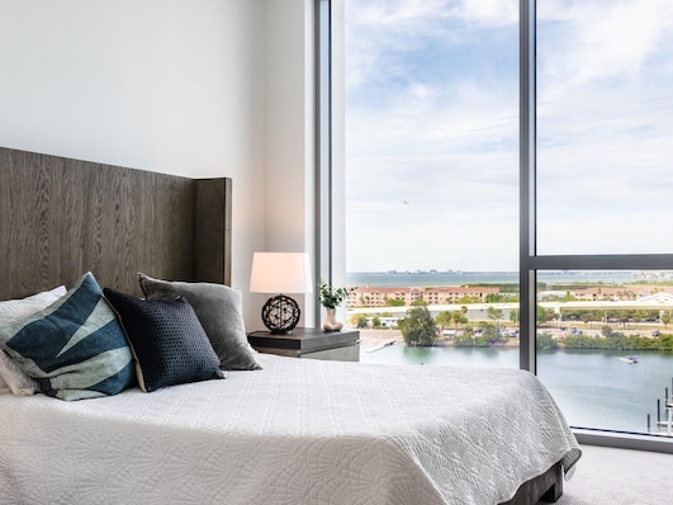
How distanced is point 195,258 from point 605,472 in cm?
235

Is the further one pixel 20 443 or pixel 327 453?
pixel 20 443

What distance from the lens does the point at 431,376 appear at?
288cm

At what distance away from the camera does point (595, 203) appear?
4.09 metres

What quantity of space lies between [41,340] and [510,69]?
3067mm

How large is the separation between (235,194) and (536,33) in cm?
201

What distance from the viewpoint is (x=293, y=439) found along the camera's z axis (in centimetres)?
185

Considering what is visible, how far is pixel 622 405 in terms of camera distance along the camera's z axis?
3.99 m

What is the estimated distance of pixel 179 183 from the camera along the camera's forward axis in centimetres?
388

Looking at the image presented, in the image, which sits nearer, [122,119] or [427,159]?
[122,119]

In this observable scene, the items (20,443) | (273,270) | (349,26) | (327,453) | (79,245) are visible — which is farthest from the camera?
(349,26)

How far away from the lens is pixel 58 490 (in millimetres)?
2068

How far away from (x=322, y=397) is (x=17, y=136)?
1.74 meters

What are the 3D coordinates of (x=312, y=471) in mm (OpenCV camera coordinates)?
(-59, 536, 1775)

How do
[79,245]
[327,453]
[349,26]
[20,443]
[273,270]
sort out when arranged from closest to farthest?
[327,453]
[20,443]
[79,245]
[273,270]
[349,26]

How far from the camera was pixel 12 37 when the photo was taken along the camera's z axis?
10.1 ft

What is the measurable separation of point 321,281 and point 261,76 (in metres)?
1.38

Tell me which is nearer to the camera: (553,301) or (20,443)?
(20,443)

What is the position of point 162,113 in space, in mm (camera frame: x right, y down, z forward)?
(-925, -739, 3911)

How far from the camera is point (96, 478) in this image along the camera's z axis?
6.64 feet

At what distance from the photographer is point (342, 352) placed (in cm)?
407

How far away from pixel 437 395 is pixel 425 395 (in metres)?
0.04

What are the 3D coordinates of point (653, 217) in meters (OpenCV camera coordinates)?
(1.71, -0.19, 3.94)
